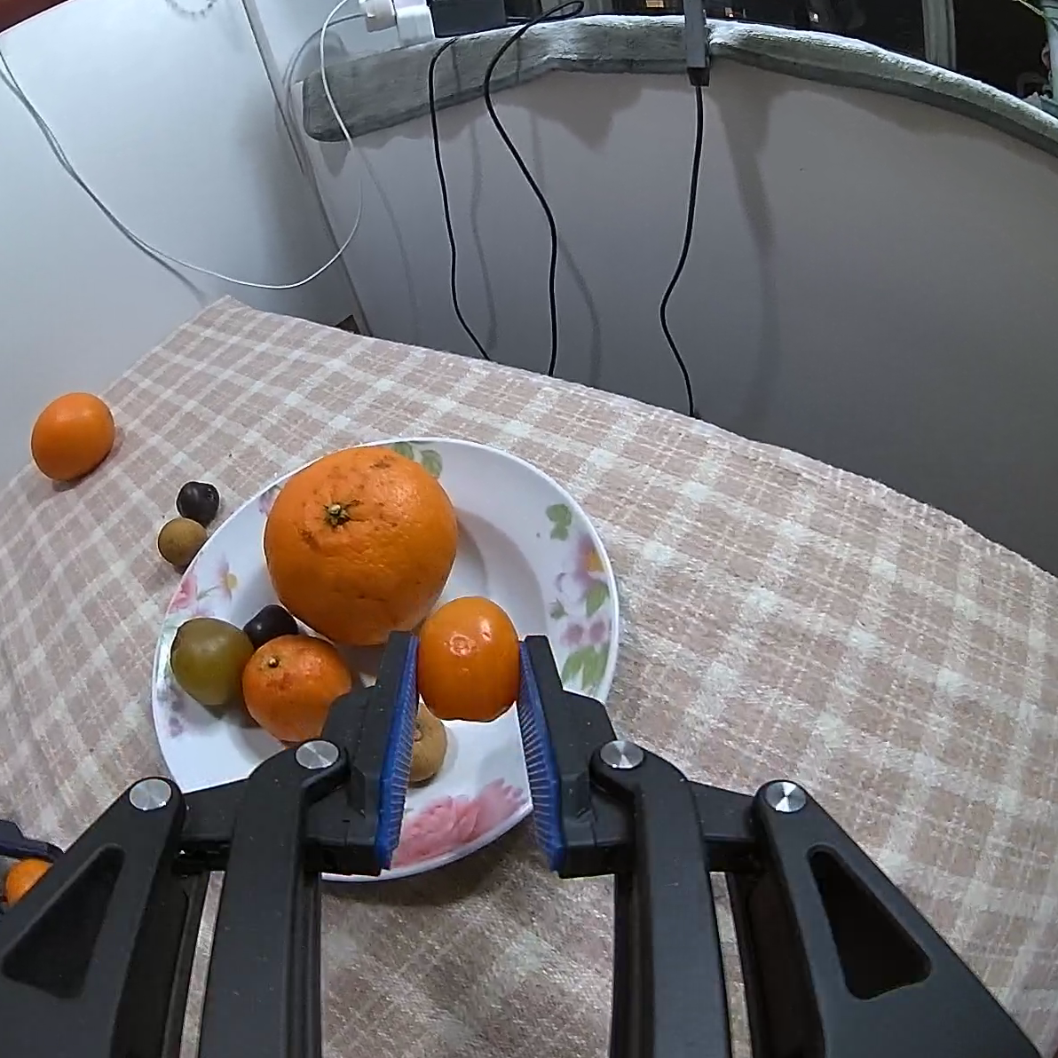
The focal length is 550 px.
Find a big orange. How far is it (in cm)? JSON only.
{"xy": [359, 534], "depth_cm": 17.3}
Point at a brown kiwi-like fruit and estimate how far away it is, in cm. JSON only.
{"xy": [429, 738], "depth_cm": 15.9}
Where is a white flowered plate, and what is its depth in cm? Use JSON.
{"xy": [532, 555], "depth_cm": 20.0}
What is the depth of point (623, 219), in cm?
36.9
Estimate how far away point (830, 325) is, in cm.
31.3
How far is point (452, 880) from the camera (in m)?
0.15
